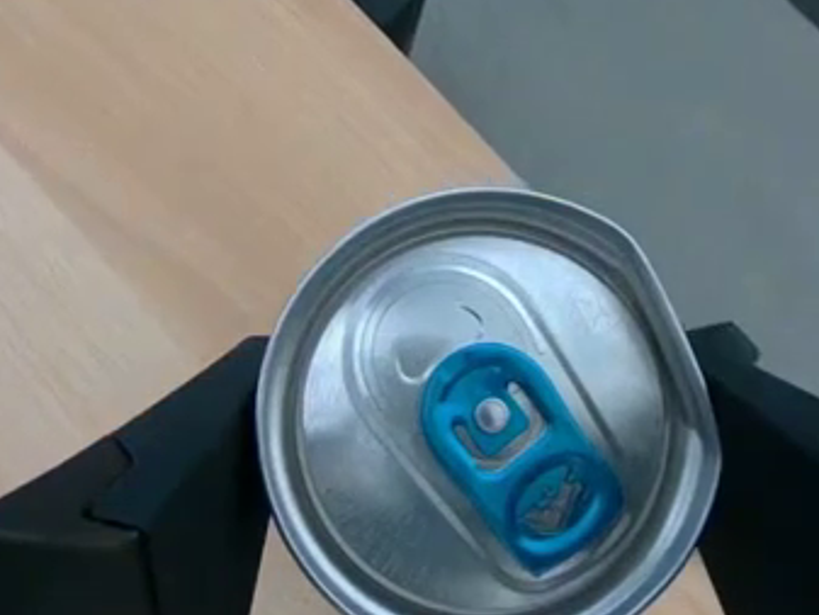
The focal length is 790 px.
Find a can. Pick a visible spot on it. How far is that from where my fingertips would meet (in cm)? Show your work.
Where the fingertips would meet: pixel (484, 366), depth ≈ 10.9 cm
Can: pixel (487, 424), depth ≈ 8.9 cm
Forward = object depth − fingertip depth = 8.9 − 10.9 = -2.0 cm
Right of the fingertips ≈ -0.2 cm
Down from the fingertips ≈ 0.3 cm
Distance = √(forward² + right² + down²) = √((-2.0)² + (-0.2)² + 0.3²) = 2.0 cm
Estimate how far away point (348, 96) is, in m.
0.243
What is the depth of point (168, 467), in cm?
6.8
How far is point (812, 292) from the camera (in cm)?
130.4
